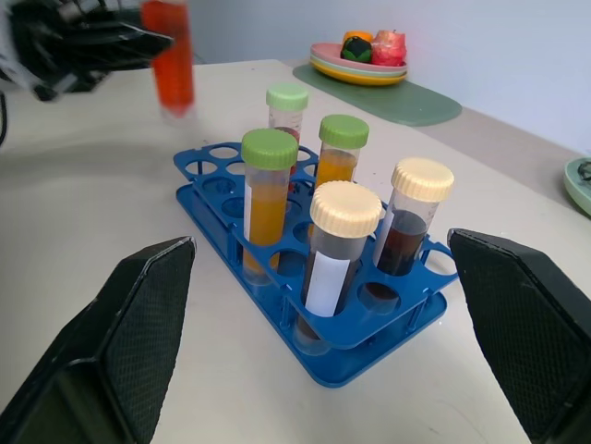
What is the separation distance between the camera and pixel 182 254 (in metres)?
0.09

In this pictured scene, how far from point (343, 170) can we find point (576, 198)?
13.74 inches

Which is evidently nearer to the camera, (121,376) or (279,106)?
(121,376)

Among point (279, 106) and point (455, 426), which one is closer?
point (455, 426)

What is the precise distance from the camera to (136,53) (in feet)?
0.83

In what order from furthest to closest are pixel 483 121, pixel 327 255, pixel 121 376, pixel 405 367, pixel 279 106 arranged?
pixel 483 121 > pixel 279 106 > pixel 405 367 > pixel 327 255 > pixel 121 376

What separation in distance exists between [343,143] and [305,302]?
0.11 m

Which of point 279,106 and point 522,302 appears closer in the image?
point 522,302

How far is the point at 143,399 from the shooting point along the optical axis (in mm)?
67

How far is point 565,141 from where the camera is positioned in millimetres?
588

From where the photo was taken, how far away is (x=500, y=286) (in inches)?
3.06

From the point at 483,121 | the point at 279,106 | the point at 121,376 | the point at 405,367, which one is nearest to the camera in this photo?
the point at 121,376

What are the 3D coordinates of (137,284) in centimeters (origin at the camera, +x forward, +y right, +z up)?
(6.9, -2.9, -1.2)

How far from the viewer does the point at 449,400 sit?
0.741 ft

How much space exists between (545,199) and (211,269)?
41.5cm

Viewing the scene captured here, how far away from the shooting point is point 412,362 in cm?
24.5

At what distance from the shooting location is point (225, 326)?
25.1cm

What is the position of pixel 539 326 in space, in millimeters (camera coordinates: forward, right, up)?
(66, 46, -19)

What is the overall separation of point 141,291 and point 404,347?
227 millimetres

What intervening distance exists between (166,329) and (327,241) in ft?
0.38

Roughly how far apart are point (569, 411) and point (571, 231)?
0.43m

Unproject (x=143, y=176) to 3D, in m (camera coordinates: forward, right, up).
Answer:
(0.380, -0.154, 0.046)

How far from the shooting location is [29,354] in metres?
0.22
